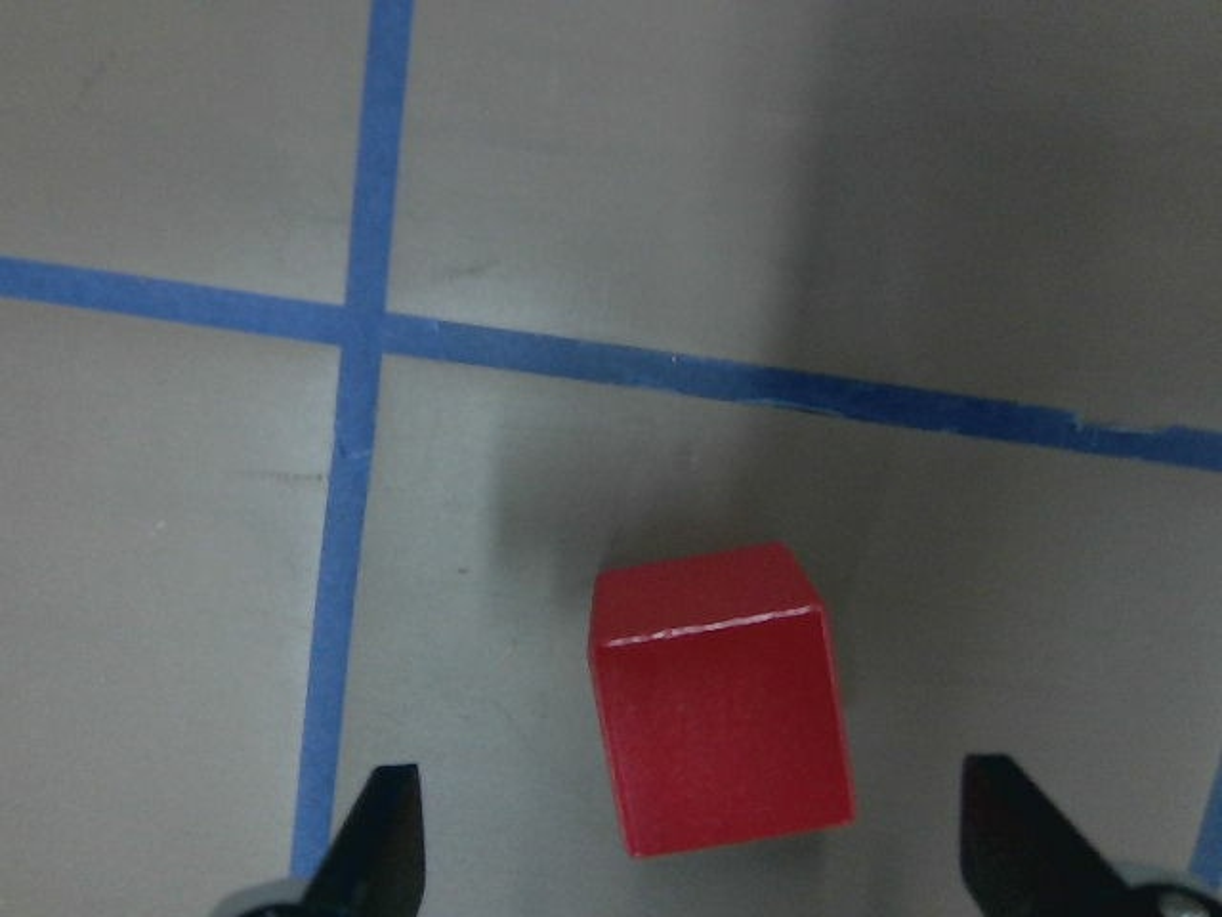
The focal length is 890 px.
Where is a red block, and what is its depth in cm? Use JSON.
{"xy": [711, 648], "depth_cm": 17.7}
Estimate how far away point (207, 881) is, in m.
0.24
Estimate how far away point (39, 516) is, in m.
0.23
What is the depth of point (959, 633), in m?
0.23
